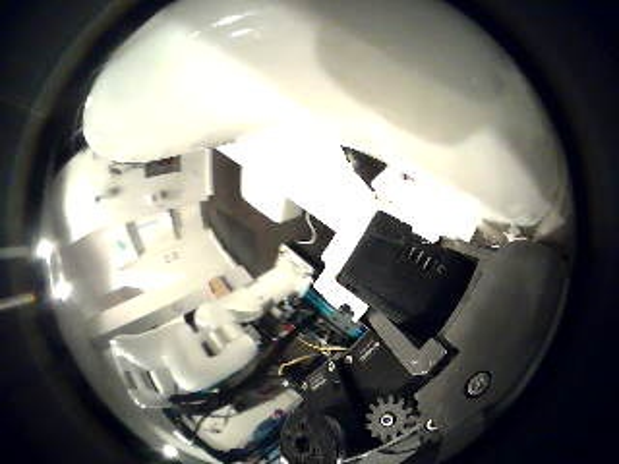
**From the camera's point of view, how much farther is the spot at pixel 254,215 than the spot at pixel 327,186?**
Approx. 4.8 ft.

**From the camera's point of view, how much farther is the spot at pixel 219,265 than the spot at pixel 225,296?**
Approx. 7.8 ft.

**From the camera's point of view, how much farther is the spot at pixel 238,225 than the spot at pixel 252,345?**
Approx. 6.4 ft.

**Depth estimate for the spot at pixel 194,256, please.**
Approx. 8.7 ft.

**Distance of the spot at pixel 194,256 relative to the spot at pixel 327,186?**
Approx. 11.3 ft.

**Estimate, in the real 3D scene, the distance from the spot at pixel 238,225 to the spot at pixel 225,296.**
Approx. 6.8 ft.

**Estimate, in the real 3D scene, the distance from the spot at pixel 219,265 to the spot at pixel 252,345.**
Approx. 9.9 ft.

